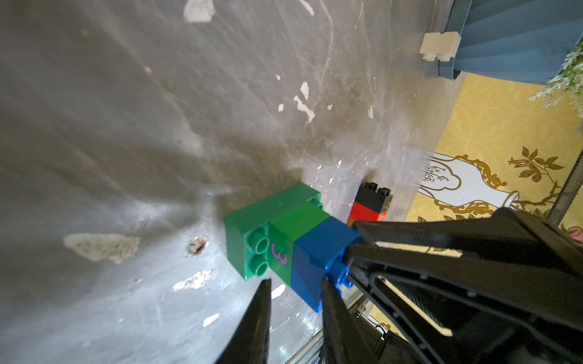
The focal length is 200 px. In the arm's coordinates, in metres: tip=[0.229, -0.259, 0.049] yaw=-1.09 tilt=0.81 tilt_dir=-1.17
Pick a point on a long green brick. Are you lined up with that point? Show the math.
Long green brick: pixel (252, 226)
Going straight down, the gripper lands at: (255, 255)
Gap right in the picture: about 0.003 m
Gap up in the picture: about 0.016 m
Picture right, in the arm's axes = (cos(yaw), sin(yaw)) = (cos(-1.09), sin(-1.09)) = (0.462, -0.887)
Picture up, in the arm's axes = (-sin(yaw), cos(yaw)) = (0.887, 0.462)
Move = gap right * picture right + gap up * picture up = 0.003 * (0.462, -0.887) + 0.016 * (0.887, 0.462) = (0.016, 0.005) m
Goal = tip + move = (0.229, -0.259) + (0.016, 0.005) = (0.245, -0.254) m
Distance to move = sqrt(0.016^2 + 0.005^2) = 0.017 m
Lined up (within 0.02 m)? 0.017 < 0.02, so yes
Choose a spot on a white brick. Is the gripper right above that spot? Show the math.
White brick: pixel (439, 46)
Going straight down, the gripper lands at: (255, 255)
Gap right in the picture: about 0.264 m
Gap up in the picture: about 0.096 m
Picture right, in the arm's axes = (cos(yaw), sin(yaw)) = (cos(-1.09), sin(-1.09)) = (0.462, -0.887)
Picture up, in the arm's axes = (-sin(yaw), cos(yaw)) = (0.887, 0.462)
Move = gap right * picture right + gap up * picture up = 0.264 * (0.462, -0.887) + 0.096 * (0.887, 0.462) = (0.207, -0.190) m
Goal = tip + move = (0.229, -0.259) + (0.207, -0.190) = (0.436, -0.449) m
Distance to move = sqrt(0.207^2 + (-0.190)^2) = 0.281 m
Lined up (within 0.02 m)? 0.281 >= 0.02, so no
